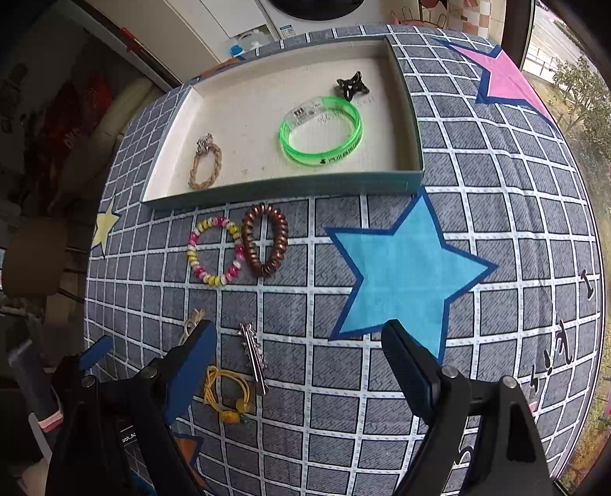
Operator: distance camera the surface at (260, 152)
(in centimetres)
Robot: 22
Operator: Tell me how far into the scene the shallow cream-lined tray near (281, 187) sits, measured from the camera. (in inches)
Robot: 7
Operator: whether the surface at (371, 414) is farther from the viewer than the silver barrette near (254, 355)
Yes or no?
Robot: No
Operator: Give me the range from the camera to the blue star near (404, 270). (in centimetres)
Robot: 16
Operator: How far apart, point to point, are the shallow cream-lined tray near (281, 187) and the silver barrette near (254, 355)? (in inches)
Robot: 5
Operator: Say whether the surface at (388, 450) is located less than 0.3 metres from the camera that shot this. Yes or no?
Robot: Yes
